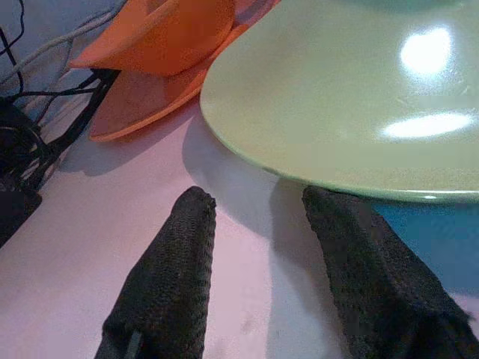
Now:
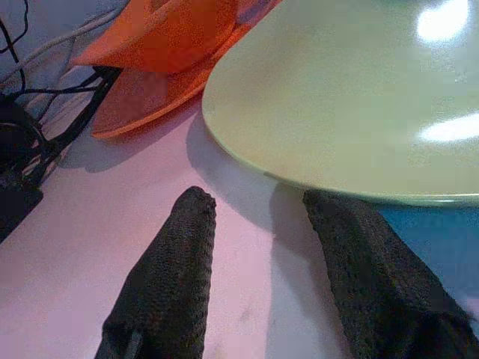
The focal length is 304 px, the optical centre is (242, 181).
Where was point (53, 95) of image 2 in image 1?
[51, 97]
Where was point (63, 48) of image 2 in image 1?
[62, 50]
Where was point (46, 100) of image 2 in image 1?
[44, 102]
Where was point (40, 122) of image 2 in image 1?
[38, 124]
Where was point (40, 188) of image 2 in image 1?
[38, 192]
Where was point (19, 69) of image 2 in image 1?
[17, 71]
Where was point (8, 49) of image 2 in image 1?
[5, 52]
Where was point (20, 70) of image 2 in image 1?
[18, 73]
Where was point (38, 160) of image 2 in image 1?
[37, 164]
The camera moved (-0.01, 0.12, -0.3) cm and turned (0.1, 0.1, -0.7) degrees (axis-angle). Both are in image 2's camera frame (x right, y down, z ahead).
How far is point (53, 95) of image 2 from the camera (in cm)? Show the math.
In image 1: (51, 97)
Lens distortion: small
With the camera's turn undone = (51, 97) rotated by (-0.1, -0.1, 0.7) degrees = (51, 95)
Parallax in x = 51 − 53 = -2 px, too small to triangulate
Depth by eye ≈ 45.7 cm
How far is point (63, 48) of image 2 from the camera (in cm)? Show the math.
In image 1: (62, 50)
Lens distortion: small
With the camera's turn undone = (62, 50) rotated by (-0.1, -0.1, 0.7) degrees = (63, 48)
Parallax in x = 63 − 63 = 0 px, too small to triangulate
Depth by eye ≈ 43.5 cm
